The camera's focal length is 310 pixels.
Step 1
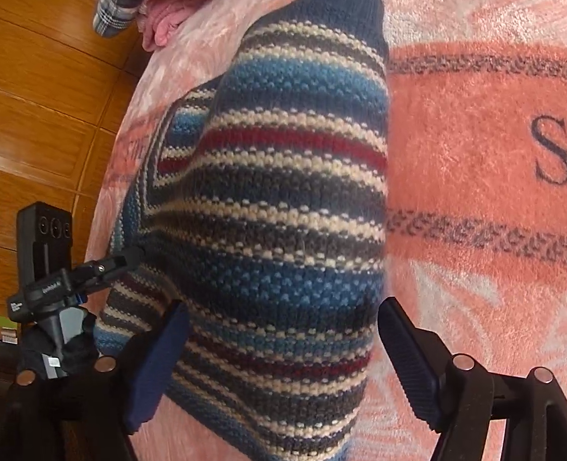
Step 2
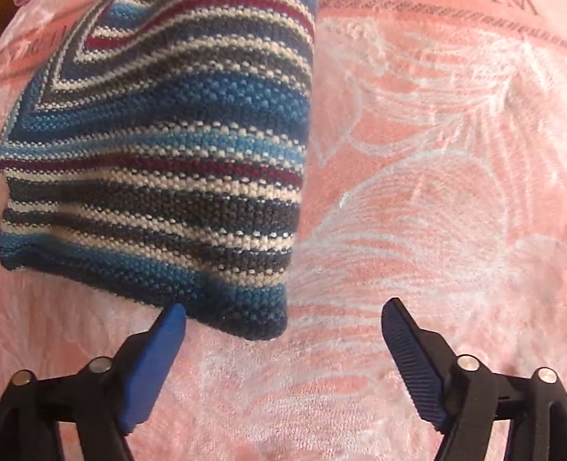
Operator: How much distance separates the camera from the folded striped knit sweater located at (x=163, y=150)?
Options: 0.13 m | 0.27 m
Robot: 0.13 m
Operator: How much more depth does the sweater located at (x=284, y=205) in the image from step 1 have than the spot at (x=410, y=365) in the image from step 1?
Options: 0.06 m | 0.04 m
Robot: 0.04 m
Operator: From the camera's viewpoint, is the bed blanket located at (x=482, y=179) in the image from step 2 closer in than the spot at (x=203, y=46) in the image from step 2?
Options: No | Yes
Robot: No
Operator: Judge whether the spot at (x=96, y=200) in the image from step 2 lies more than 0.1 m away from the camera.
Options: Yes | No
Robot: Yes
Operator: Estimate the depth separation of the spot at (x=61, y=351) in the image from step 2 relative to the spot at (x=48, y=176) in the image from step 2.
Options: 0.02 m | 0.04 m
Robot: 0.04 m
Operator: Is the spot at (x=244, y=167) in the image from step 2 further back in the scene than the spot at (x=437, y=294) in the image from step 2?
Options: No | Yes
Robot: No
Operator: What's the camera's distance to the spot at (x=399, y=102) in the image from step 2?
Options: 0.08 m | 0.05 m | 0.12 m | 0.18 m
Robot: 0.18 m
